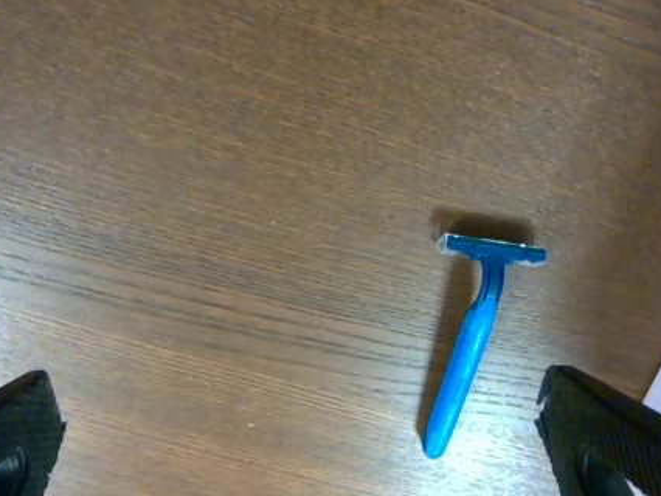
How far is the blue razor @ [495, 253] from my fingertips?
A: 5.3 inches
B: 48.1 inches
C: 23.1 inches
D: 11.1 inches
A
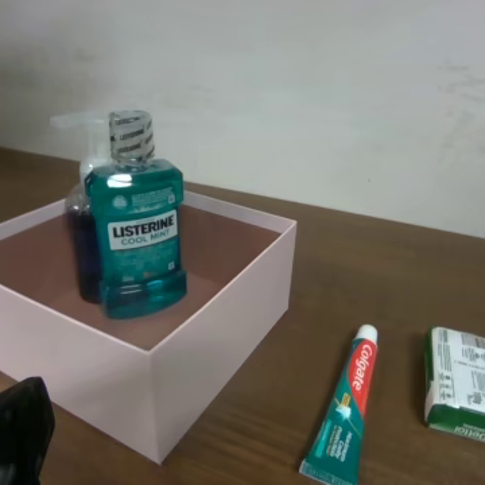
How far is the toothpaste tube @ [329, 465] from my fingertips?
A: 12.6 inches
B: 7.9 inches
B
